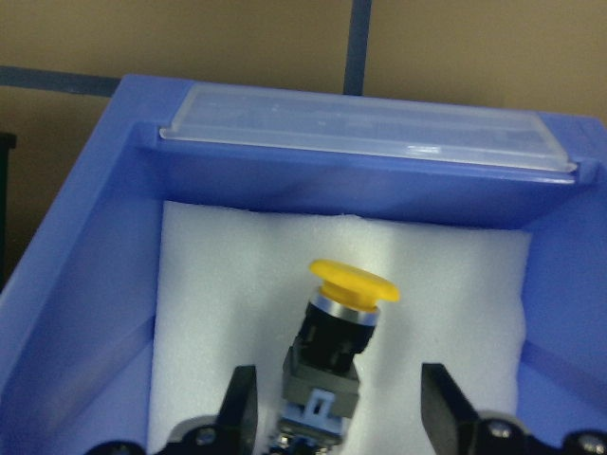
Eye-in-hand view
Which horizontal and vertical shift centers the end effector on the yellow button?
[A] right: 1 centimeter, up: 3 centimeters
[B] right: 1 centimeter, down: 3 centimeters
A

